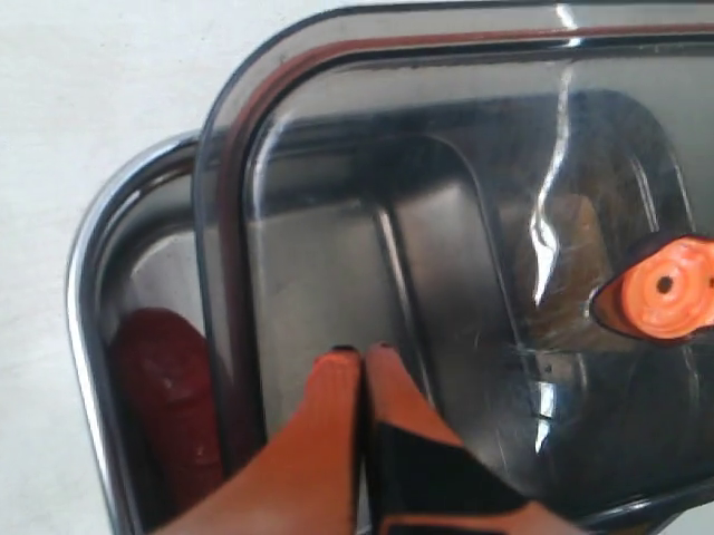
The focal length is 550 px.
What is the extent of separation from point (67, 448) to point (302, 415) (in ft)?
0.335

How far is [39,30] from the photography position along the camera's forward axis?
0.164 metres

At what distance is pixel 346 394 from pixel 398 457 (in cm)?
2.0

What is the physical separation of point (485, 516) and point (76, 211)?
14.6cm

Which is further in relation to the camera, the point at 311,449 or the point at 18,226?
the point at 18,226

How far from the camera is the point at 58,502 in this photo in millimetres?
151

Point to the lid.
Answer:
[446,167]

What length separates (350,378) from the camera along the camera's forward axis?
3.89 inches

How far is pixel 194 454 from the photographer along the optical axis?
15.3 centimetres

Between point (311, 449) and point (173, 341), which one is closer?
point (311, 449)

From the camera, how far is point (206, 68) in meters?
0.187

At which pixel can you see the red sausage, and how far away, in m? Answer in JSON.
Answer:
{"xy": [169, 407], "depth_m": 0.154}

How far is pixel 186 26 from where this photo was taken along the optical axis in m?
0.186

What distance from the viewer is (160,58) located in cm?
18.0

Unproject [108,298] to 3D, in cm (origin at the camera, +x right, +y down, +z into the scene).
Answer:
(-7.2, 1.6, 16.1)

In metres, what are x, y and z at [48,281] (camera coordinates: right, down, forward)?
(-0.087, 0.011, 0.157)

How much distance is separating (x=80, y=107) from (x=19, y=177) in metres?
0.027

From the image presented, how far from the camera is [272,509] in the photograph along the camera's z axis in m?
0.062
